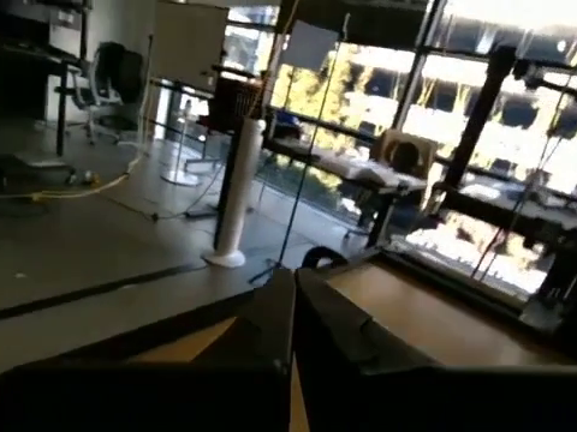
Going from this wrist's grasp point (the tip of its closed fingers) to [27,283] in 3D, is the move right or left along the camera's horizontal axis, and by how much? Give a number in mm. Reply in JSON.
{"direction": "left", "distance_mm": 1252}

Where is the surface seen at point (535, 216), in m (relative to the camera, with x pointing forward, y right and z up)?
(1.064, 0.643, -0.002)

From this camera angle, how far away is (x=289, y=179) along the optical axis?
13.376 feet

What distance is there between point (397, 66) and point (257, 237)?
1938 millimetres

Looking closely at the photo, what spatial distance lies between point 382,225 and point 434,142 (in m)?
1.114

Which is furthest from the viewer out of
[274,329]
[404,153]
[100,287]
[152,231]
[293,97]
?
[293,97]

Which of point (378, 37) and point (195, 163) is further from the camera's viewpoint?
point (195, 163)

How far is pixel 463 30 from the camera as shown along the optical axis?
10.489 feet

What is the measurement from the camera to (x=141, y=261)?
228.1cm

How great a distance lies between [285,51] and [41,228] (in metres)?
2.623

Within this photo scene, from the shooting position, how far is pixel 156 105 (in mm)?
4544

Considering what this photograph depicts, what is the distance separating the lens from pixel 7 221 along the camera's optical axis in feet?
7.261

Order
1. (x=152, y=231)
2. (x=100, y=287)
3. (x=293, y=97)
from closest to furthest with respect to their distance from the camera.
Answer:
(x=100, y=287) → (x=152, y=231) → (x=293, y=97)

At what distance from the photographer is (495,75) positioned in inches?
44.71

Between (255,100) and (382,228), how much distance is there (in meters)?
1.181

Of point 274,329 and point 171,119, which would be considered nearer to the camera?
point 274,329

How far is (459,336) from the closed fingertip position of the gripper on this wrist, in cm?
64.5

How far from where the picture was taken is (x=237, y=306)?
0.543 meters

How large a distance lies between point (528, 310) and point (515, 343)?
131 millimetres

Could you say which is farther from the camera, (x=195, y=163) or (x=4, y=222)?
(x=195, y=163)

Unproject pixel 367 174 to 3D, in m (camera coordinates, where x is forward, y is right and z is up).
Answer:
(2.229, 0.437, 0.232)

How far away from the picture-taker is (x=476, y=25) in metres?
3.149

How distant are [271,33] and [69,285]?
10.220 ft

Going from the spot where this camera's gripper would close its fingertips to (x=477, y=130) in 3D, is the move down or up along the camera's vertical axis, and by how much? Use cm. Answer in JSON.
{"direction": "up", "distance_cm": 27.2}

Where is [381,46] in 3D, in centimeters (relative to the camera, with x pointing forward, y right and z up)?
(351.6, 81.7, 150.5)

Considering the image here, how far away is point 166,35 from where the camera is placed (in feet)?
13.831

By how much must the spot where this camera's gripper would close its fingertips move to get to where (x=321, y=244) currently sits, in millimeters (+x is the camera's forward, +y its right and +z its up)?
(3309, 279, -226)
